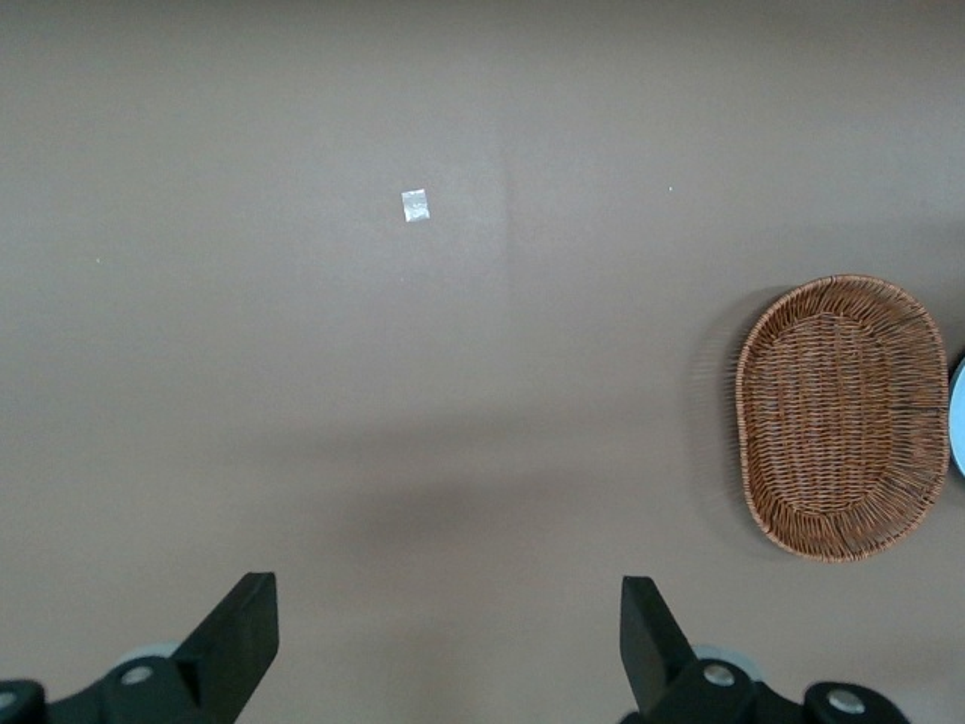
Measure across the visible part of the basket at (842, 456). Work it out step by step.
Real size ≈ 29.2 cm
Opposite edges: (842, 276), (842, 560)
Apparent size = 560 − 276 = 284 px
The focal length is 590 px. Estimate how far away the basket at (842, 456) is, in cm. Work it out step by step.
Depth = focal length × real size / apparent size = 590 × 29.2 / 284 = 60.7 cm
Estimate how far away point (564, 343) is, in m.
0.608
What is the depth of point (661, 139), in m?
0.591
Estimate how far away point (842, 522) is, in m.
0.632
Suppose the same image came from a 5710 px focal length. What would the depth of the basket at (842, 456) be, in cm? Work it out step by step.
Depth = focal length × real size / apparent size = 5710 × 29.2 / 284 = 587.1 cm
